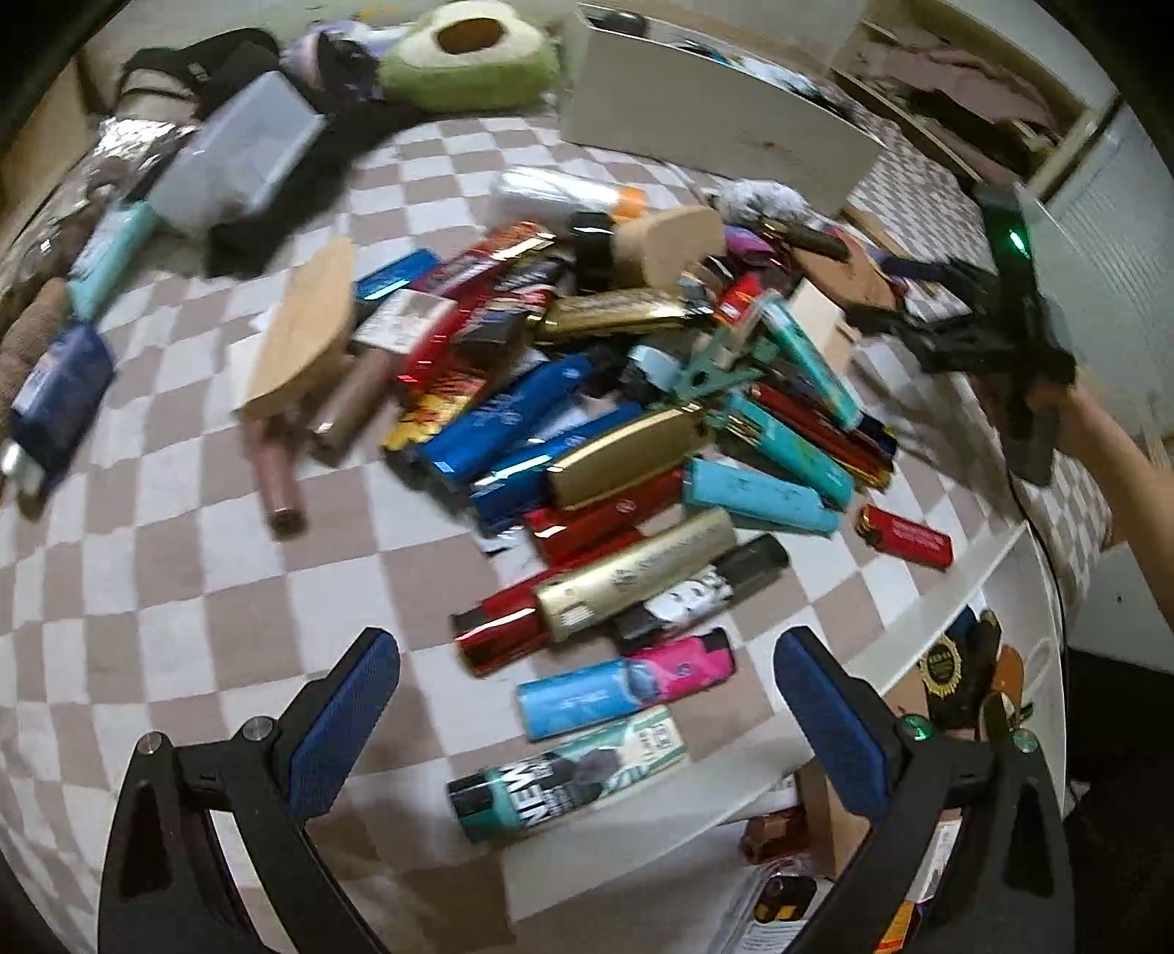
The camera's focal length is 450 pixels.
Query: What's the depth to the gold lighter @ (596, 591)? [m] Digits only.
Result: 0.144
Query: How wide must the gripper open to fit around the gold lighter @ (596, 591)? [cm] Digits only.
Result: 1.9
